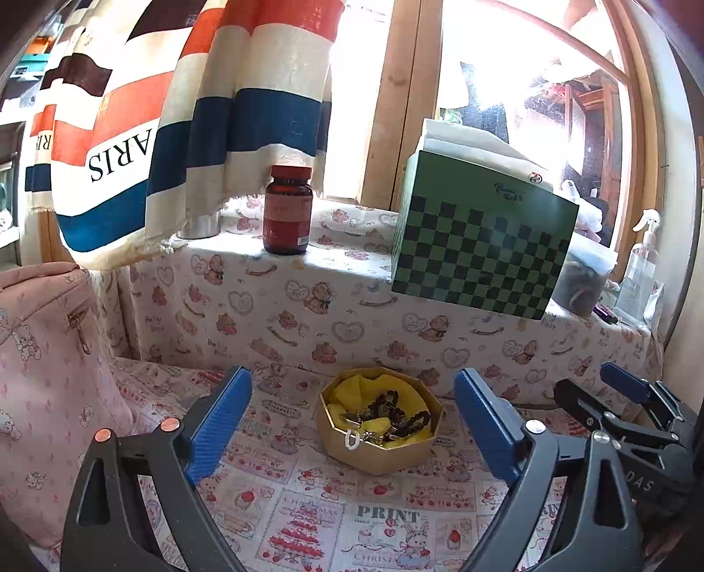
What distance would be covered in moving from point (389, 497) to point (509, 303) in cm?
21.8

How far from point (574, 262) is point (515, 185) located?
0.615 ft

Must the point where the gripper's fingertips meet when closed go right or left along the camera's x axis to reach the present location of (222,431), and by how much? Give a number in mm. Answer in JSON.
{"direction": "left", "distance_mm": 44}

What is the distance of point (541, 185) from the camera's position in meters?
0.216

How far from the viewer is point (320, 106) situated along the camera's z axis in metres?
0.243

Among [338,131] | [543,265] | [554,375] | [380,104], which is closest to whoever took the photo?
[543,265]

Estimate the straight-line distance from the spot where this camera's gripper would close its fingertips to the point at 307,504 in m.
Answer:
0.146

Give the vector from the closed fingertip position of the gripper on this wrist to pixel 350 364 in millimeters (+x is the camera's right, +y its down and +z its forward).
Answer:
(1, 50, 191)

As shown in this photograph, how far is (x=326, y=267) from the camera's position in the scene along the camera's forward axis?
0.935ft

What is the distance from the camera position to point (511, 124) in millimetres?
574

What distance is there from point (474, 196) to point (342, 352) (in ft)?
0.732

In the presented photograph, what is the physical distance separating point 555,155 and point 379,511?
1185 millimetres

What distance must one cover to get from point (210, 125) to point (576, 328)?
474 mm

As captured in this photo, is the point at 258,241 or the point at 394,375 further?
the point at 258,241

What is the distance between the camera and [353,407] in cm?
27.2

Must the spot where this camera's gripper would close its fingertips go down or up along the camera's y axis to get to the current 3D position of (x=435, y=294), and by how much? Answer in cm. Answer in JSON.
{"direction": "up", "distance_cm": 3.5}

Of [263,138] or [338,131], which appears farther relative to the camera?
[338,131]

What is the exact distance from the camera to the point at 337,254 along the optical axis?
32.7 cm

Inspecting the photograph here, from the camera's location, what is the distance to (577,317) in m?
0.266

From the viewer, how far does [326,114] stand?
0.276 metres

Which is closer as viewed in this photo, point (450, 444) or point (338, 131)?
point (450, 444)

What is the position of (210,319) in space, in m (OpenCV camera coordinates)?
(-0.187, 0.033, 0.324)

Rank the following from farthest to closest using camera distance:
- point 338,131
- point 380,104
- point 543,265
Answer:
1. point 338,131
2. point 380,104
3. point 543,265

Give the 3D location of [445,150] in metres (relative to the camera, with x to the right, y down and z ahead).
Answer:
(0.091, -0.138, 0.221)

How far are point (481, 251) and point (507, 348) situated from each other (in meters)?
0.143

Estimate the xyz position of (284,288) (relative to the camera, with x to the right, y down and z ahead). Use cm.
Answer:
(-7.3, -0.6, 29.5)

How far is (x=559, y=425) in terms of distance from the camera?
0.883 feet
